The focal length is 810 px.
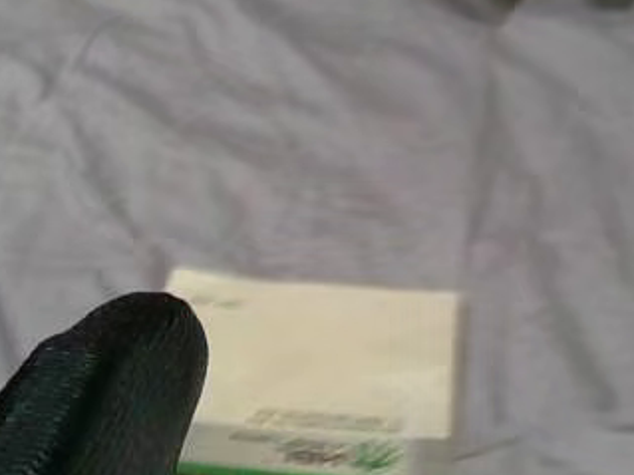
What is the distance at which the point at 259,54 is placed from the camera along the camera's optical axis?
31.54 inches

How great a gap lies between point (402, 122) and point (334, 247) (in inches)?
6.93

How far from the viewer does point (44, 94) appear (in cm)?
75.6

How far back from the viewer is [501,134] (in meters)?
0.668

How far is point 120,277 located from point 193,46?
34.3cm

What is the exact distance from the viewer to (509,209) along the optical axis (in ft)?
1.909

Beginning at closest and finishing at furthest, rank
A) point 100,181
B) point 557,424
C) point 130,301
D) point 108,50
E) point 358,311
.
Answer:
point 130,301
point 557,424
point 358,311
point 100,181
point 108,50

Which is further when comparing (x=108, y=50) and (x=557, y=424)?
(x=108, y=50)

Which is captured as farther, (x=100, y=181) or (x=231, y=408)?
(x=100, y=181)

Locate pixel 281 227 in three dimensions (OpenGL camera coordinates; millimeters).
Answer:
(-25, 6, -591)

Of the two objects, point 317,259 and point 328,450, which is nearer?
point 328,450

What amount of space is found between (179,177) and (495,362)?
306 mm

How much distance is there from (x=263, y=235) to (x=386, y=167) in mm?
123

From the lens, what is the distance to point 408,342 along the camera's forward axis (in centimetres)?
47.5

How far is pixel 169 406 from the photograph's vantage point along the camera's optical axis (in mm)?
92

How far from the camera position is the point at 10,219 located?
60.8 centimetres

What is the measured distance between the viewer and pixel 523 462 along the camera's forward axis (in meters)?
0.363

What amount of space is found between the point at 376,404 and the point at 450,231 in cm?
17.9

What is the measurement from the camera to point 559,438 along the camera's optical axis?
1.218 feet

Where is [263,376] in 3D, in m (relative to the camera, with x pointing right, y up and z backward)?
(-0.029, -0.079, -0.457)

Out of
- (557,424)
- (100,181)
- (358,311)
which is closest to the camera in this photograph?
(557,424)

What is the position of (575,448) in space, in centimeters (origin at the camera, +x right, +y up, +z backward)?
(11.9, -9.7, -35.9)
